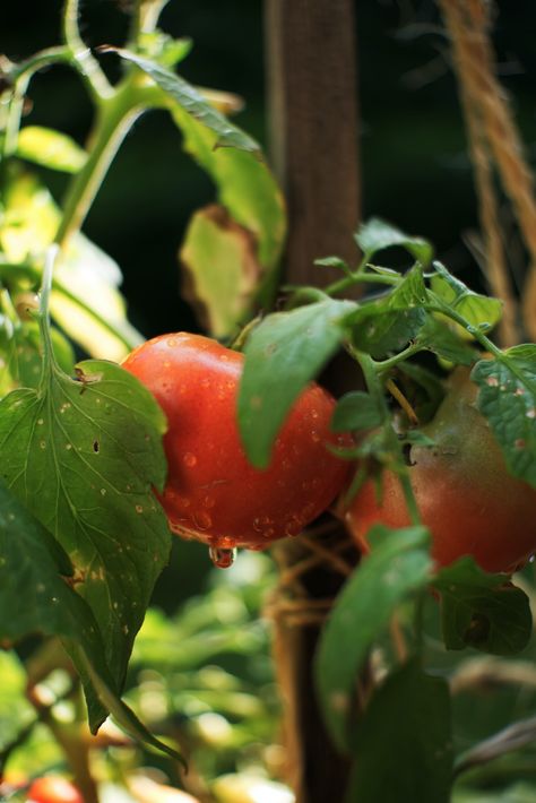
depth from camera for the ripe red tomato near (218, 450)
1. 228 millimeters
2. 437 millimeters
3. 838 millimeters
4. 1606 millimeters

2.

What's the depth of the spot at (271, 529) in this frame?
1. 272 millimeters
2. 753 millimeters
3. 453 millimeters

3.

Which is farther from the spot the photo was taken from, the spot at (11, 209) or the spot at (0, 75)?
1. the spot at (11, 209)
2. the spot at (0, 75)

1.

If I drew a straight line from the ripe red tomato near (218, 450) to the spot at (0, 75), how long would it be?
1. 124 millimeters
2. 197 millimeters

2.

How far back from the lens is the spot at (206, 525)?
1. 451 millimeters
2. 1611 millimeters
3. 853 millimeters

1.

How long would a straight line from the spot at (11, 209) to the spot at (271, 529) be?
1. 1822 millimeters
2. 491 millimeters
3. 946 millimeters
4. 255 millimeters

4.

